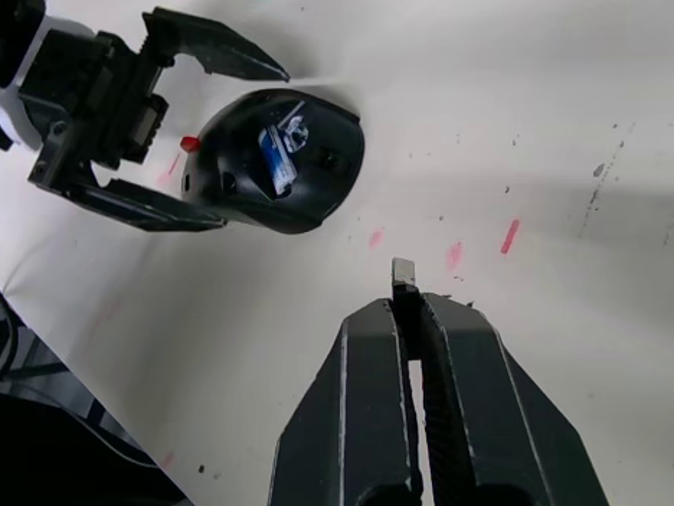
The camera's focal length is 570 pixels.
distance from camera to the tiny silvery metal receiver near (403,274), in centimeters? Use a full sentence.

The tiny silvery metal receiver near (403,274) is at a depth of 11.2 cm.

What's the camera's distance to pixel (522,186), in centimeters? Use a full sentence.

The camera is separated from pixel (522,186) by 17.8 cm.

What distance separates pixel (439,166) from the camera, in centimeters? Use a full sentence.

Measured from the camera, pixel (439,166) is 20.3 cm away.

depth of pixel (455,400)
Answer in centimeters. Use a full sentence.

The camera sees pixel (455,400) at a depth of 6.8 cm.

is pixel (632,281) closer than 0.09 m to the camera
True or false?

False.

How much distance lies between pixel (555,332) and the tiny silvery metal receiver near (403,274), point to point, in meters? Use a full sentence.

distance from pixel (555,332) to the tiny silvery metal receiver near (403,274) is roughly 0.064 m

